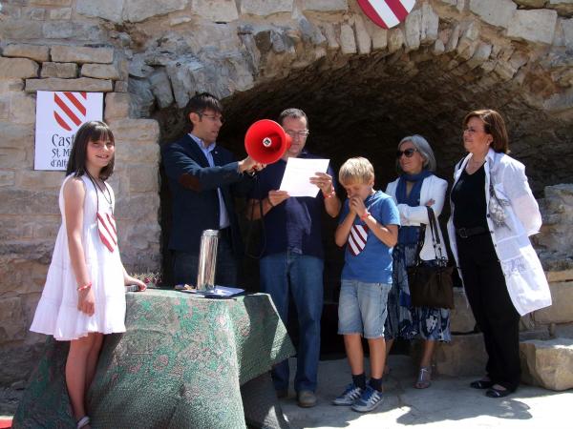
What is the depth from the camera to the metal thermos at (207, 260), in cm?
318.9
